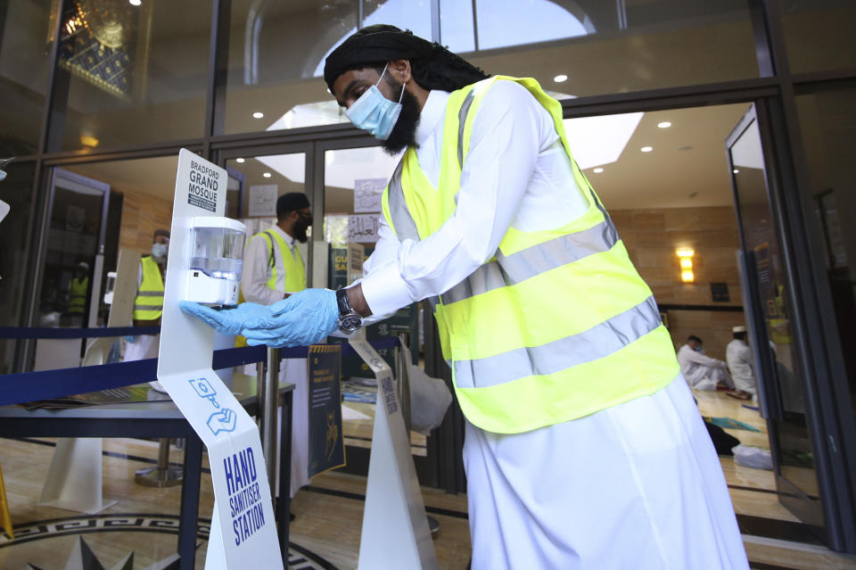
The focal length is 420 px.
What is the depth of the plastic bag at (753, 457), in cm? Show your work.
Endpoints: (733, 455), (772, 461)
Physical span: about 29.0 cm
Span in the image = sqrt((772 - 733)^2 + (461 - 455)^2) = 39 px
Distance = focal length * physical span / span in the image = 420 * 29.0 / 39 = 312.3 cm
